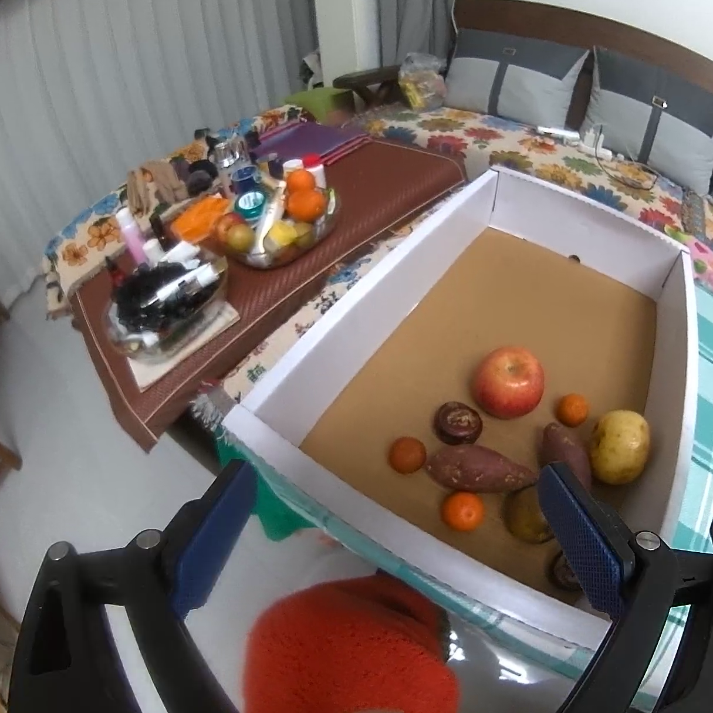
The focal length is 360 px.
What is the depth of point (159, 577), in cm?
5.6
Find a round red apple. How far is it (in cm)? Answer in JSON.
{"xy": [509, 377], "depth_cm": 30.5}
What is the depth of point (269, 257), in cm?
56.9
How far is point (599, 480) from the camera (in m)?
0.278
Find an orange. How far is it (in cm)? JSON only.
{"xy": [463, 510], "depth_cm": 26.8}
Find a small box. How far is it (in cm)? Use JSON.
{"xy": [521, 258], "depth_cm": 48.1}
